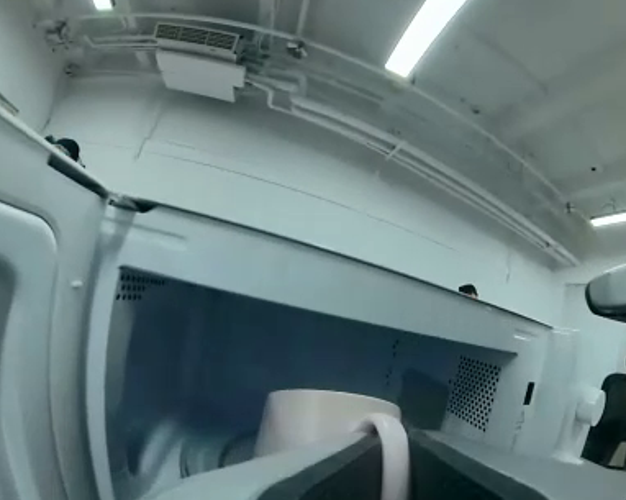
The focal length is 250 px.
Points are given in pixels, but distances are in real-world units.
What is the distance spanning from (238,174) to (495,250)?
3547mm

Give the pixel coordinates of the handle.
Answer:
[390, 479]

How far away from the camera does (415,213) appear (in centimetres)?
293.1

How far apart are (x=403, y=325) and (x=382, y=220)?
2.83m

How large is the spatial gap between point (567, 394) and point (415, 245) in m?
2.92

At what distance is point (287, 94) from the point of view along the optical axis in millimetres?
2394

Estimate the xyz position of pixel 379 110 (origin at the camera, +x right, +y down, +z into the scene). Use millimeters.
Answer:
(675, -1660, 2771)

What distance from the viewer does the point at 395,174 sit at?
2.99 m

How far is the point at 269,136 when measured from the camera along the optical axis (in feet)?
9.31

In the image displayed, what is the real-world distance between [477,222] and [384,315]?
12.396 feet

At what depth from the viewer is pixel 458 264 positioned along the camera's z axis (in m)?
2.90

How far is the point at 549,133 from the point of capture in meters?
2.11

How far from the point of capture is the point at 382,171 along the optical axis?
296.8 cm

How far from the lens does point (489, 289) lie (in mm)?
2925

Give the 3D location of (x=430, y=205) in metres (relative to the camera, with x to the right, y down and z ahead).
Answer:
(1.464, -0.628, 2.994)

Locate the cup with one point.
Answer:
(310, 423)

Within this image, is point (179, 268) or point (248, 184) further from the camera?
point (248, 184)

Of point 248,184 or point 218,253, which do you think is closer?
point 218,253
